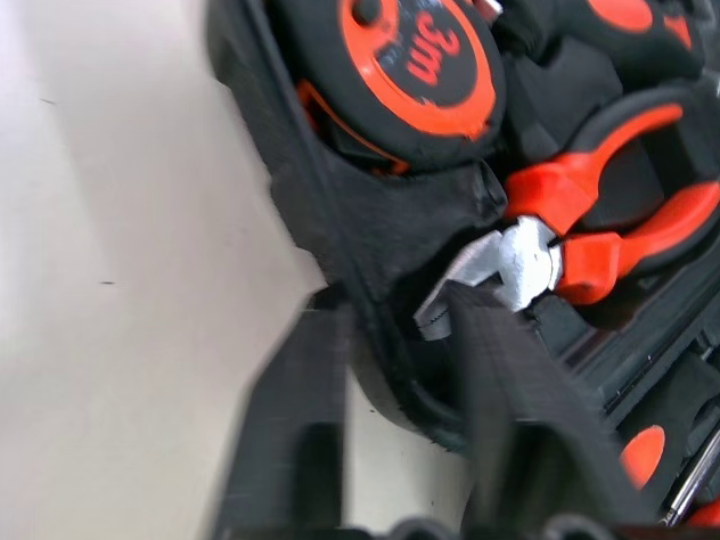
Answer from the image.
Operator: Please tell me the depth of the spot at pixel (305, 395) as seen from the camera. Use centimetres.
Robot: 6.4 centimetres
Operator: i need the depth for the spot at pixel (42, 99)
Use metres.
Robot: 0.103 metres
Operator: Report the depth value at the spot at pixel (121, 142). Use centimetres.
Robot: 10.9 centimetres
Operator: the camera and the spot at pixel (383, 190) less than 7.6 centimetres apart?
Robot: no
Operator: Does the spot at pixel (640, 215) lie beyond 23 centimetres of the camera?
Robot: no
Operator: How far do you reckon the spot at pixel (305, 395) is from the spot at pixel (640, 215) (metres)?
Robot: 0.138 metres
